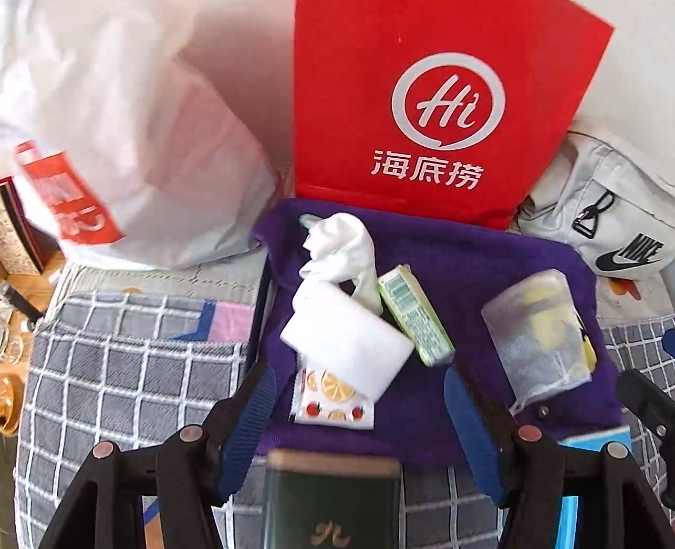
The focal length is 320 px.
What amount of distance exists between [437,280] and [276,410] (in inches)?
7.33

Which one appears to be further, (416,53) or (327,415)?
(327,415)

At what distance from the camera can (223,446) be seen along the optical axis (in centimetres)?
7.0

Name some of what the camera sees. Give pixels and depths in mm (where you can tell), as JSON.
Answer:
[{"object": "red paper bag", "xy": [418, 53], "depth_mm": 171}, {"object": "white sponge block", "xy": [347, 337], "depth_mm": 207}, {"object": "white plastic bag", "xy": [129, 132], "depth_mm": 136}, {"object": "white cloth", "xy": [344, 243], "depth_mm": 228}, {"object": "mesh pouch", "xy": [539, 332]}, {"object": "grey sling bag", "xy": [618, 216], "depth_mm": 257}]

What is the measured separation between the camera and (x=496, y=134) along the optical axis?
217mm

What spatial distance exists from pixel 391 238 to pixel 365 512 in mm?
234

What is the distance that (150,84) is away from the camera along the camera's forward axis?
130 mm

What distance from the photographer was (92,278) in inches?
10.38

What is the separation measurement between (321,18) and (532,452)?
0.23 meters

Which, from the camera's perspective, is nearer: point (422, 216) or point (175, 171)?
point (175, 171)

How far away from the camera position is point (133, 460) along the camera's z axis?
0.07m

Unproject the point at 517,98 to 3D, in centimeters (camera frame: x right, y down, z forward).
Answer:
(13.0, -13.3, 18.7)

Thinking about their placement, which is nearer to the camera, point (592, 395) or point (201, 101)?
point (201, 101)

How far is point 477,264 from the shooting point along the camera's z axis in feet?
1.01

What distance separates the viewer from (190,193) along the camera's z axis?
205 millimetres

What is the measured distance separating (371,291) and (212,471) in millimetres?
182

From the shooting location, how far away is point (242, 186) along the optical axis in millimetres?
254

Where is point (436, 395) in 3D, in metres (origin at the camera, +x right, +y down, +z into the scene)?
(0.078, 0.096, 0.236)
